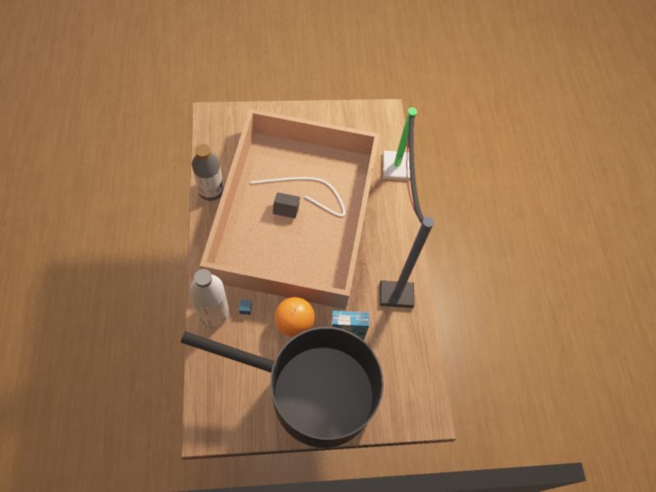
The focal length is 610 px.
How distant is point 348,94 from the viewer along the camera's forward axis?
7.659 ft

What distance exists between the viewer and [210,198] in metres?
1.34

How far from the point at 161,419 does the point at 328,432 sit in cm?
79.5

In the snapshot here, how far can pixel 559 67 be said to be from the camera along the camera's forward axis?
97.08 inches

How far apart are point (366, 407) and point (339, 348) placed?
0.12 m

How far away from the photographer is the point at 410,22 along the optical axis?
252.6cm

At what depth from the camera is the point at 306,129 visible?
1.39 metres

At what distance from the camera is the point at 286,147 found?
4.674ft

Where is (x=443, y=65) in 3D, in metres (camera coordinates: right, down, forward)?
(0.460, -0.722, 2.432)

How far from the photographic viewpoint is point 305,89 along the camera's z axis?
7.651 ft

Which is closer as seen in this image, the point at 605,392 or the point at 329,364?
the point at 329,364

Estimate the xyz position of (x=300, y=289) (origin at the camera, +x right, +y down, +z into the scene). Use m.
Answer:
(-0.055, 0.087, 1.210)

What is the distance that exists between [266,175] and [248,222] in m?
0.13

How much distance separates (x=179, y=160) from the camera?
2.15 meters

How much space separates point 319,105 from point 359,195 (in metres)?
0.27

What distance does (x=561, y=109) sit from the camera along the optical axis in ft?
7.77

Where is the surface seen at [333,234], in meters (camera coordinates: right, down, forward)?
(0.012, -0.026, 1.330)

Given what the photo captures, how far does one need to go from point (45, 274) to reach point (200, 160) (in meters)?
0.98

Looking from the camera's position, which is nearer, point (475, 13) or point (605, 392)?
point (605, 392)

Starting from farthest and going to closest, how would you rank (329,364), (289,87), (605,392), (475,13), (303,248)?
(475,13) → (289,87) → (605,392) → (303,248) → (329,364)

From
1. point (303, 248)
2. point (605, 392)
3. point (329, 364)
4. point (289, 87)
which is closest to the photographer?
point (329, 364)

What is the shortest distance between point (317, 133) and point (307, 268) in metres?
0.32

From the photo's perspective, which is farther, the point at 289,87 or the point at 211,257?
the point at 289,87
